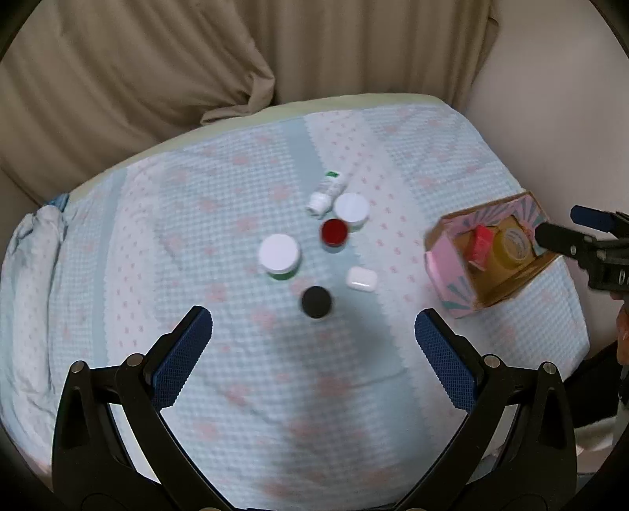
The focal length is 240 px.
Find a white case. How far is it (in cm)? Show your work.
Position in the image: (362, 279)
Opposite edges: (347, 275), (376, 283)
Apparent size = sqrt((376 - 347)^2 + (283 - 275)^2) = 30 px
Real size ≈ 5.4 cm
Distance = focal length * real size / apparent size = 240 * 5.4 / 30 = 43.2 cm
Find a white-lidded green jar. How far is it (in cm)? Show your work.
Position in the image: (278, 255)
Opposite edges: (274, 278), (283, 234)
Apparent size = sqrt((283 - 274)^2 + (278 - 234)^2) = 45 px
Real size ≈ 7.8 cm
Distance = focal length * real size / apparent size = 240 * 7.8 / 45 = 41.6 cm
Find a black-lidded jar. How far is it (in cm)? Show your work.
Position in the image: (315, 302)
Opposite edges: (316, 285), (316, 318)
Apparent size = 318 - 285 = 33 px
Real size ≈ 5.3 cm
Distance = focal length * real size / apparent size = 240 * 5.3 / 33 = 38.5 cm
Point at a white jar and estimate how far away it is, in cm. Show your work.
Position in the image: (352, 208)
Opposite edges: (339, 196), (365, 221)
Apparent size = sqrt((365 - 339)^2 + (221 - 196)^2) = 36 px
Real size ≈ 7.1 cm
Distance = focal length * real size / apparent size = 240 * 7.1 / 36 = 47.3 cm
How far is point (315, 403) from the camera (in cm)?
32.3
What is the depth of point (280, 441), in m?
0.291
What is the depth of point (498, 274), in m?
0.400
